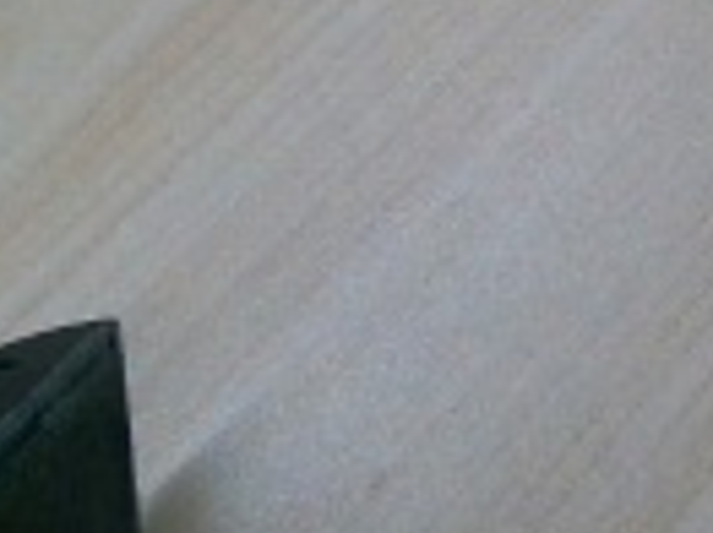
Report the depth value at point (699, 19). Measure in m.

0.131 m

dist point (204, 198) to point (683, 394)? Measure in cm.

5.2 cm

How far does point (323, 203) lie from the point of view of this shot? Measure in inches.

4.8 in

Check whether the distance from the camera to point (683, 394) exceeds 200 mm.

no

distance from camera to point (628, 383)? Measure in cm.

10.9 cm

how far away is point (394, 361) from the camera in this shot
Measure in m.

0.113 m

